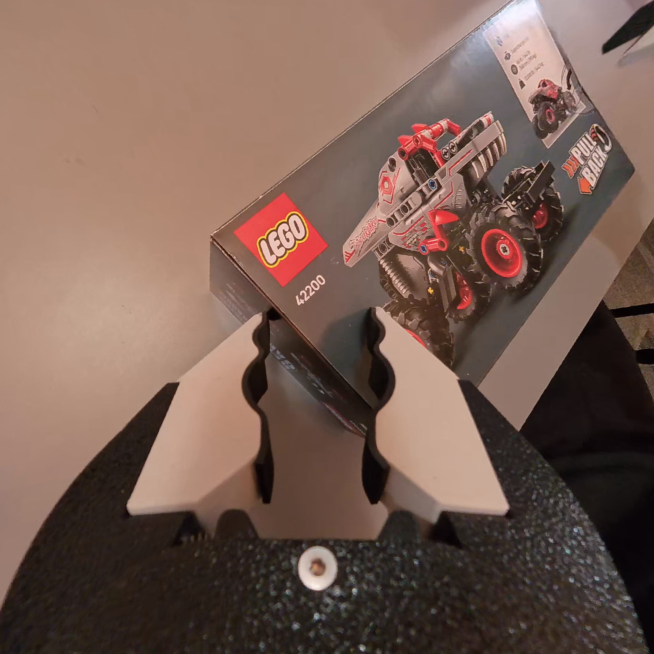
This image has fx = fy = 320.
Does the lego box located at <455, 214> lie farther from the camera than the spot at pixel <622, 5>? No
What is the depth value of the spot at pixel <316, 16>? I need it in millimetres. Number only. 269
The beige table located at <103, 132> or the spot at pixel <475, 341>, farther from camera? beige table located at <103, 132>
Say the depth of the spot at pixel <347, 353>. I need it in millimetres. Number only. 144
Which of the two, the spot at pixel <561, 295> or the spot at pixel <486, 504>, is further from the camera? spot at pixel <561, 295>
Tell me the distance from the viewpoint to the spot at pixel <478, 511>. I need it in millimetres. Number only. 60
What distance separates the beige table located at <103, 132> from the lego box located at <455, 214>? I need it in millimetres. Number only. 216
